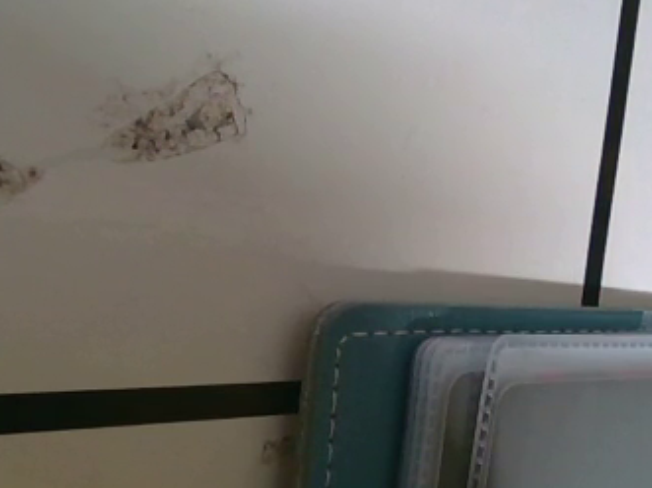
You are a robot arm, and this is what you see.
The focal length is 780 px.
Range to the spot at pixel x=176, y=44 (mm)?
81
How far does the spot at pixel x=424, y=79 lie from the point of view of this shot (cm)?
9.6
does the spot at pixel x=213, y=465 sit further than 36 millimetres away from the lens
Yep.
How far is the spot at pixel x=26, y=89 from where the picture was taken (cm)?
7.5
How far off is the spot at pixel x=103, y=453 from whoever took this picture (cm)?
8.1
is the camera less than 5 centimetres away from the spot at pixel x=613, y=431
Nope.
